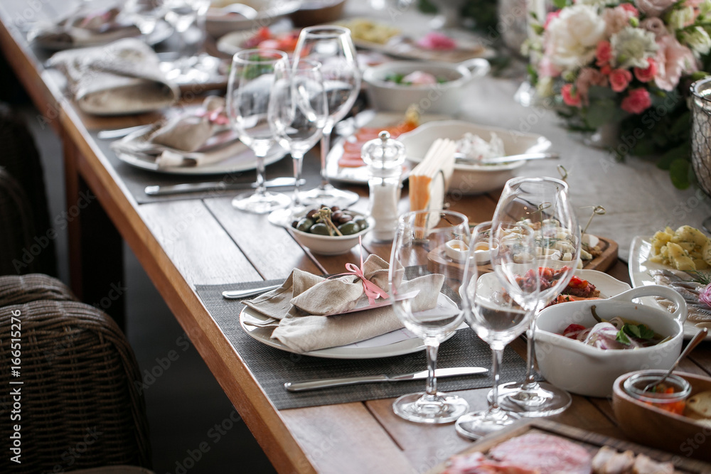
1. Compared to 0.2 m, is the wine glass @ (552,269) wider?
no
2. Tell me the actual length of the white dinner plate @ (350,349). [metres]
That's around 0.26 m.
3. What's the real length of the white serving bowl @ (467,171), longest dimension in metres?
I'd guess 0.25 m.
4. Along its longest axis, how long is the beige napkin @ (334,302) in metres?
Roughly 0.23 m at its longest.
